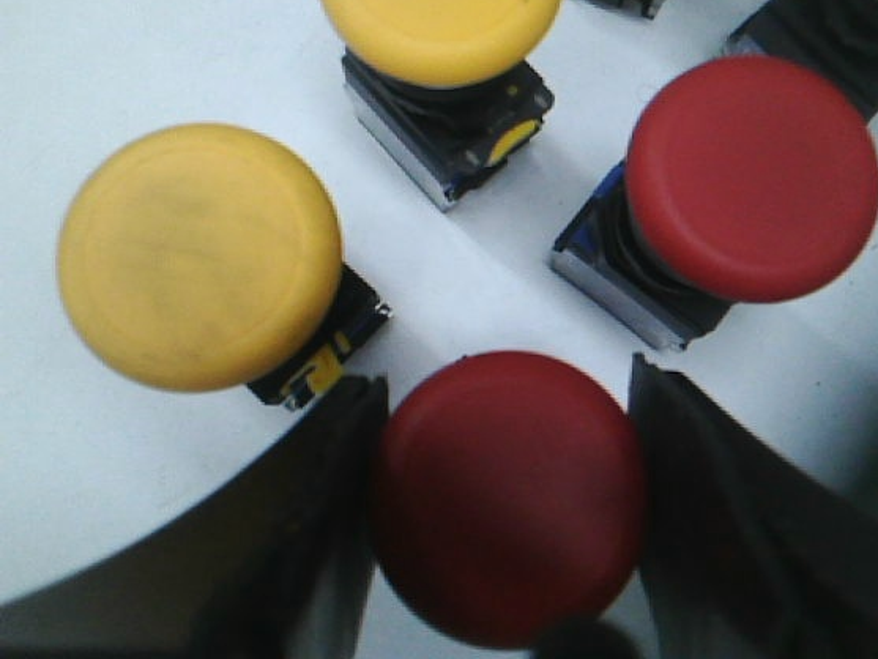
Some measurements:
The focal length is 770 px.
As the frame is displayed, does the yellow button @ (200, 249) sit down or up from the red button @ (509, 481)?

up

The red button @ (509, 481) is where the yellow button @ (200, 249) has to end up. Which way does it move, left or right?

right

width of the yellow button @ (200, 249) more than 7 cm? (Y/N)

N

